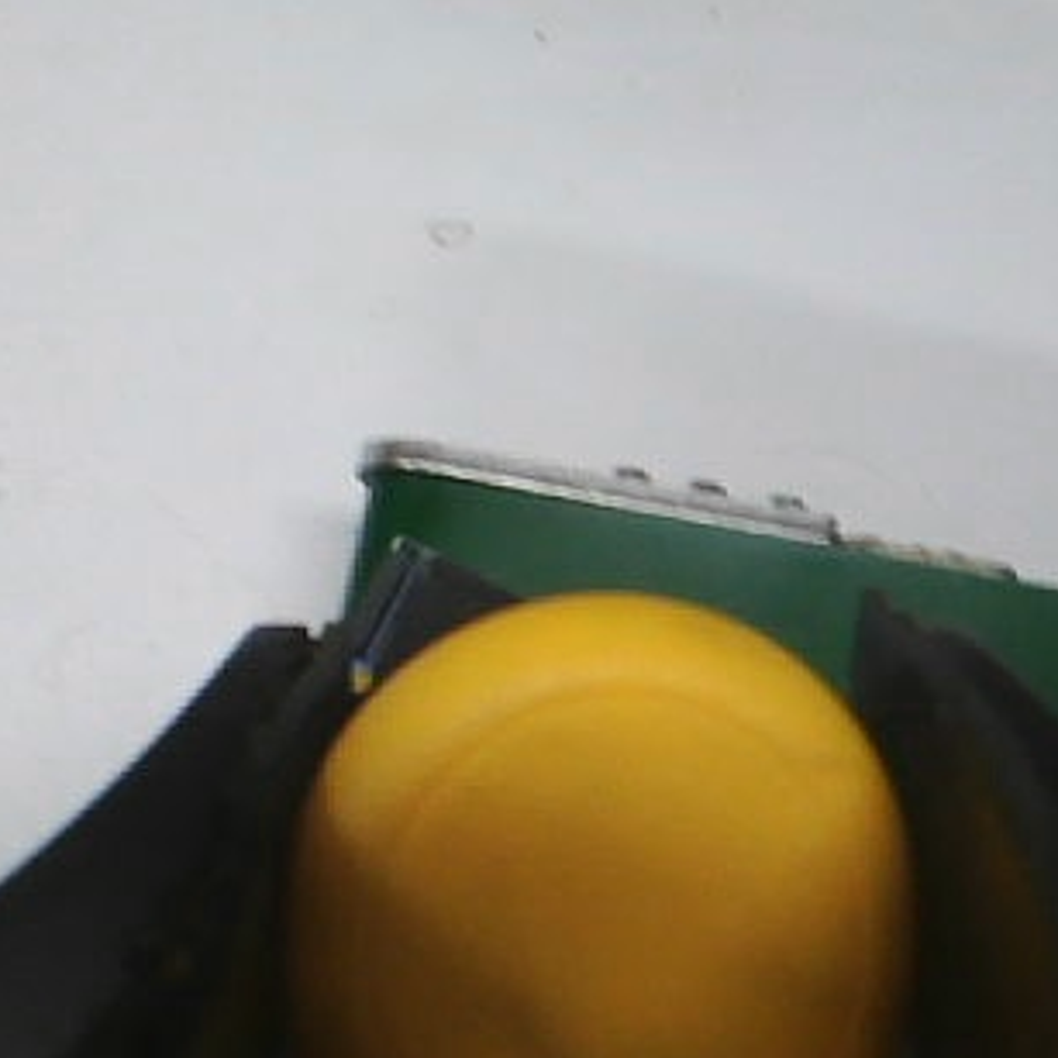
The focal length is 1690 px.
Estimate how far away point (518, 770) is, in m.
0.101
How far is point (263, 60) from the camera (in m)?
0.375
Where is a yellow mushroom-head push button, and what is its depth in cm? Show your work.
Location: (601, 883)
Edge pixels: (291, 923), (908, 923)
Span in pixels = 908 - 291 = 617 px
Real span ~ 3.7 cm
Depth = focal length * real span / span in pixels = 1690 * 3.7 / 617 = 10.1 cm
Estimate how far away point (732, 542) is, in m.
0.283
